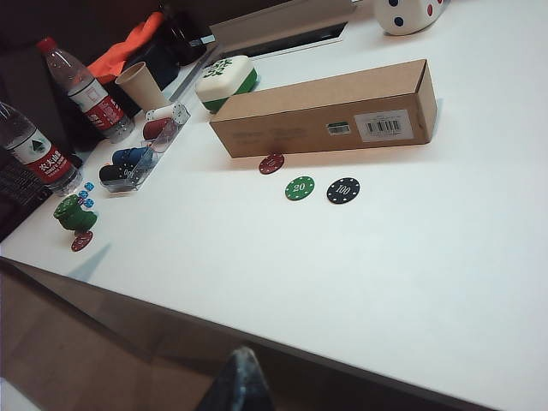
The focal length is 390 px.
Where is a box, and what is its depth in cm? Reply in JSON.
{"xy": [326, 110], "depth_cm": 45.5}
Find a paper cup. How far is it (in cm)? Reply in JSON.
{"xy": [141, 84], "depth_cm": 81.3}
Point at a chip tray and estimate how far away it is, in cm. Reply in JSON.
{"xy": [141, 153], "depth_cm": 66.9}
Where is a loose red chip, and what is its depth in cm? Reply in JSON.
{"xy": [82, 241], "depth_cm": 62.1}
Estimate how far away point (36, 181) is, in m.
0.80
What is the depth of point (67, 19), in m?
1.05
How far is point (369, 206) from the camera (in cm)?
40.8
